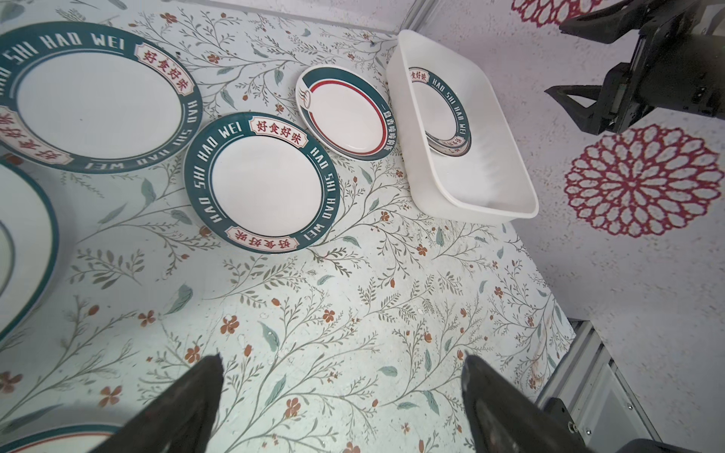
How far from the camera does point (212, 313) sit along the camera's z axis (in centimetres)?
24.2

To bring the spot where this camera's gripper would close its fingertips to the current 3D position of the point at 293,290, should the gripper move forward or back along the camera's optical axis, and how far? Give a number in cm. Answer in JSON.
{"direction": "forward", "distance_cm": 19.0}

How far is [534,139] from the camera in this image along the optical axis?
1.685ft

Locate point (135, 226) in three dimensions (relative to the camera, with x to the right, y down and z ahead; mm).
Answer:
(-199, 2, 241)

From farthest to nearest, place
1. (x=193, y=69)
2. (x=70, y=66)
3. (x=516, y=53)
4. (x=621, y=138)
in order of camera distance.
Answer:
(x=516, y=53)
(x=621, y=138)
(x=193, y=69)
(x=70, y=66)

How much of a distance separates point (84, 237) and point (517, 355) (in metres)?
0.560

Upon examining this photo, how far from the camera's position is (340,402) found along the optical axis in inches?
10.46

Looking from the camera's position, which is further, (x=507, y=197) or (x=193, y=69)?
(x=507, y=197)

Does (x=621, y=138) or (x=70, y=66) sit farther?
(x=621, y=138)

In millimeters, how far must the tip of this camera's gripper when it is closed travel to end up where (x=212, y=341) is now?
192

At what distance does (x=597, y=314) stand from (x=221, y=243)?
2.263 feet

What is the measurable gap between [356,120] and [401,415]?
1.301 feet

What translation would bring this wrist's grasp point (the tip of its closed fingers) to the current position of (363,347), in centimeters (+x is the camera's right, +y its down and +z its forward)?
(2.1, 8.5, 20.2)

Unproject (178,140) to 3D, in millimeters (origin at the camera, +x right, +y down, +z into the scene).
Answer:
(-187, -89, 286)

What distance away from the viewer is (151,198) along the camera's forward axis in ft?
0.838

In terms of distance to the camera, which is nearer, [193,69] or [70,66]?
[70,66]

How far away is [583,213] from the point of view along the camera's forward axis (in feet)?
1.573

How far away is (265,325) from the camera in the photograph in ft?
0.852

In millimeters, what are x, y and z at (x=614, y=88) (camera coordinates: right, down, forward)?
(283, -133, 265)

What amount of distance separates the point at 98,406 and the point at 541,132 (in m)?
0.721

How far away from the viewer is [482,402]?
8.0 cm

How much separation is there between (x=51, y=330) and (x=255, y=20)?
447 millimetres

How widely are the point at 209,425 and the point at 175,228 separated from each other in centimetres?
21.9

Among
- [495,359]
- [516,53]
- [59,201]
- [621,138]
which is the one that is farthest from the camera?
[516,53]

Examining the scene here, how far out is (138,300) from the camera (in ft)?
0.729

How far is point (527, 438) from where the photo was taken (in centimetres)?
6.1

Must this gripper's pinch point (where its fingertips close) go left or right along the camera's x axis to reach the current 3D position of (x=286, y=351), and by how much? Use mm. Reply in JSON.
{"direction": "left", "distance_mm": 60}
